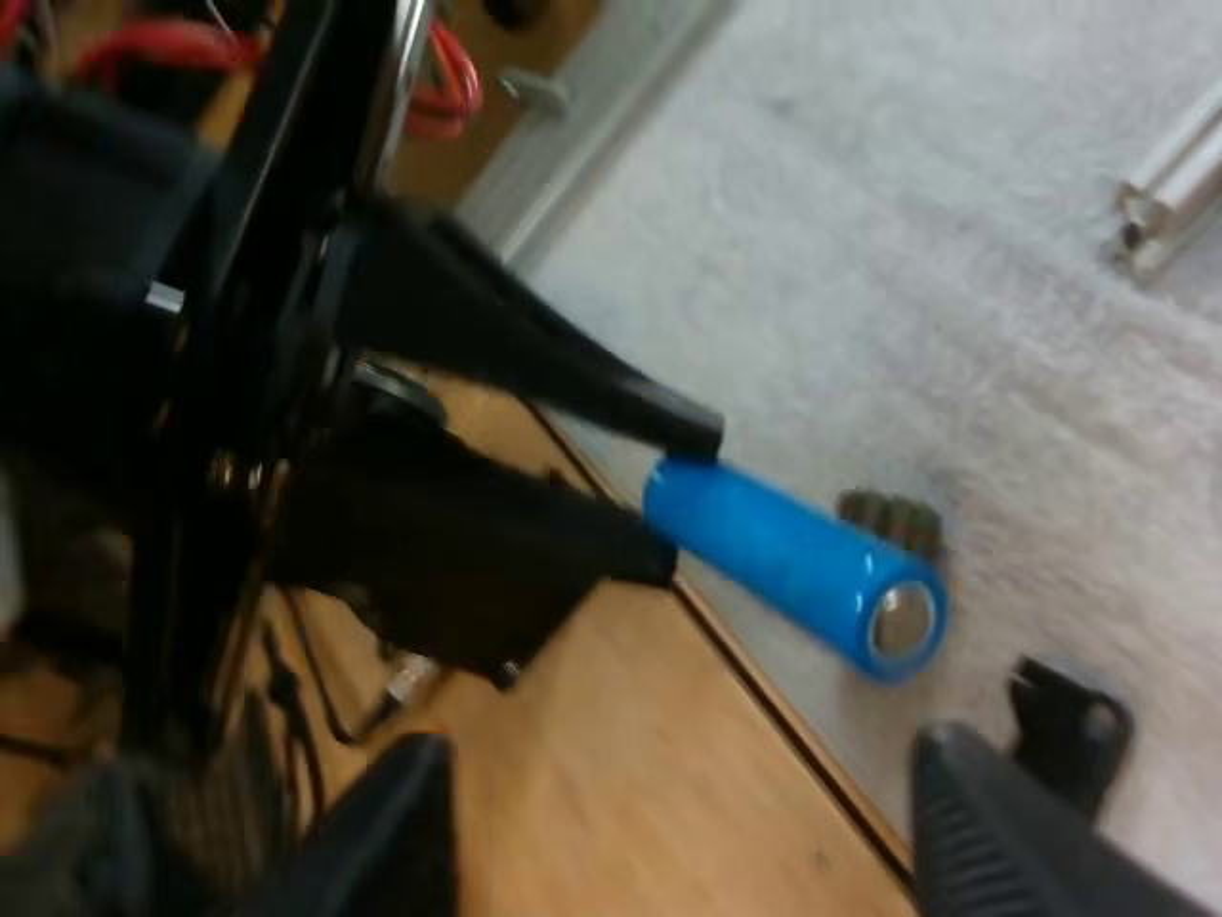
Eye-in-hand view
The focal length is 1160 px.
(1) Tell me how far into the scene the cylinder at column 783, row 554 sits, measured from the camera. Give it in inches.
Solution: 7.2 in
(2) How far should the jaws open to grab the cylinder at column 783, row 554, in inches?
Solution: 0.7 in
